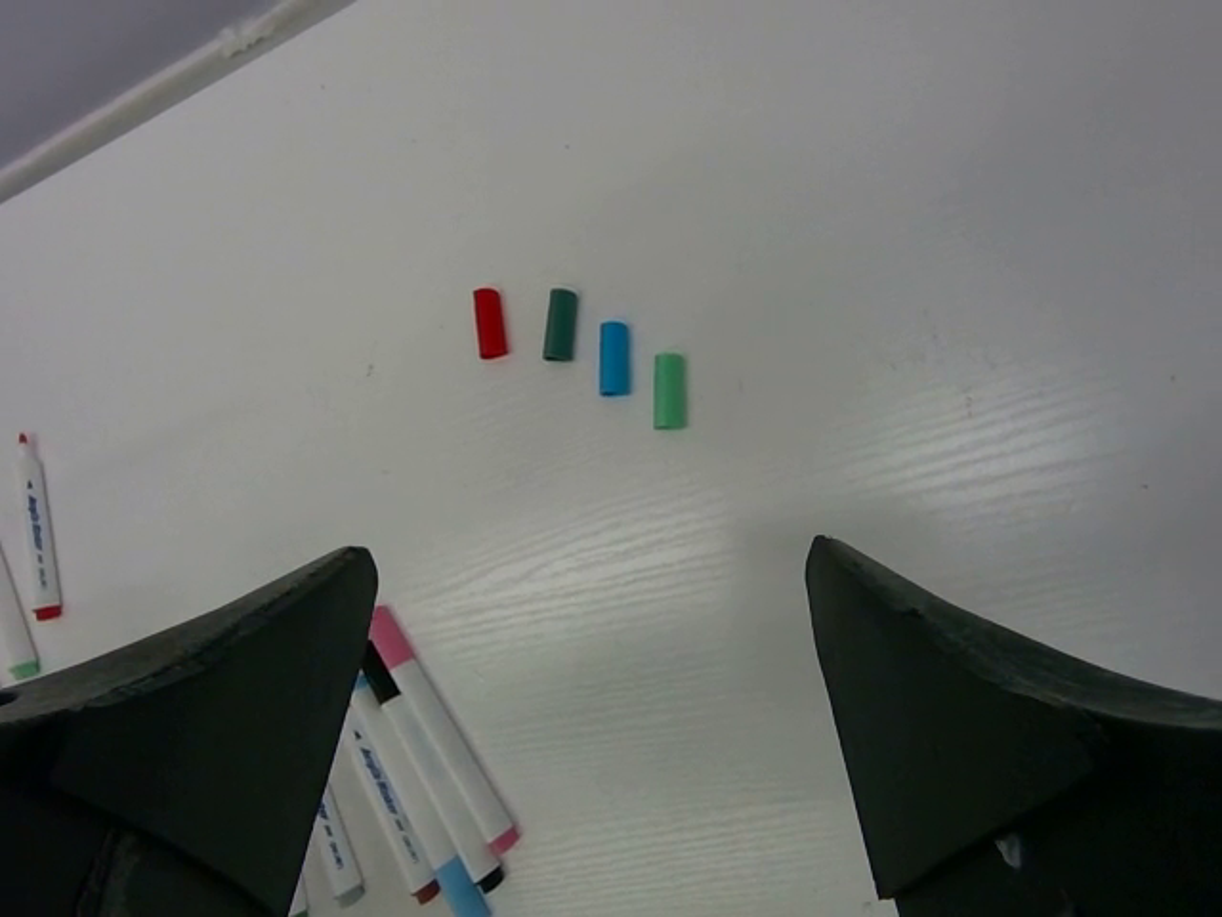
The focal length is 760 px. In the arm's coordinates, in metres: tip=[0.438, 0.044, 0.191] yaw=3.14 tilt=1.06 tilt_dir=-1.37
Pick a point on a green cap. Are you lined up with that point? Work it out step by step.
Green cap: pixel (669, 363)
Where the gripper would land if lowered vertically: (744, 569)
Offset right in the image ≈ -0.026 m
Offset up in the image ≈ 0.084 m
Image right, in the arm's axes = (cos(yaw), sin(yaw)) = (cos(3.14), sin(3.14)) = (-1.000, 0.002)
Image up, in the arm's axes = (-sin(yaw), cos(yaw)) = (-0.002, -1.000)
Move = offset right · image right + offset up · image up = -0.026 · (-1.000, 0.002) + 0.084 · (-0.002, -1.000) = (0.026, -0.084) m
Goal = tip + move = (0.438, 0.044) + (0.026, -0.084) = (0.464, -0.040) m
Distance to move = √(0.026² + (-0.084)²) = 0.088 m
Lined up (within 0.02 m)? 0.088 ≥ 0.02, so no
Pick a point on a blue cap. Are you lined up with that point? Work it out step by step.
Blue cap: pixel (613, 335)
Where the gripper would land if lowered vertically: (744, 569)
Offset right in the image ≈ -0.048 m
Offset up in the image ≈ 0.098 m
Image right, in the arm's axes = (cos(yaw), sin(yaw)) = (cos(3.14), sin(3.14)) = (-1.000, 0.002)
Image up, in the arm's axes = (-sin(yaw), cos(yaw)) = (-0.002, -1.000)
Move = offset right · image right + offset up · image up = -0.048 · (-1.000, 0.002) + 0.098 · (-0.002, -1.000) = (0.048, -0.098) m
Goal = tip + move = (0.438, 0.044) + (0.048, -0.098) = (0.486, -0.054) m
Distance to move = √(0.048² + (-0.098)²) = 0.109 m
Lined up (within 0.02 m)? 0.109 ≥ 0.02, so no
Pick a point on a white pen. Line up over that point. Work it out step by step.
White pen: pixel (44, 600)
Where the gripper would land if lowered vertically: (744, 569)
Offset right in the image ≈ -0.397 m
Offset up in the image ≈ -0.011 m
Image right, in the arm's axes = (cos(yaw), sin(yaw)) = (cos(3.14), sin(3.14)) = (-1.000, 0.002)
Image up, in the arm's axes = (-sin(yaw), cos(yaw)) = (-0.002, -1.000)
Move = offset right · image right + offset up · image up = -0.397 · (-1.000, 0.002) + (-0.011) · (-0.002, -1.000) = (0.397, 0.010) m
Goal = tip + move = (0.438, 0.044) + (0.397, 0.010) = (0.835, 0.054) m
Distance to move = √(0.397² + 0.010²) = 0.397 m
Lined up already (within 0.02 m)? 0.397 ≥ 0.02, so no
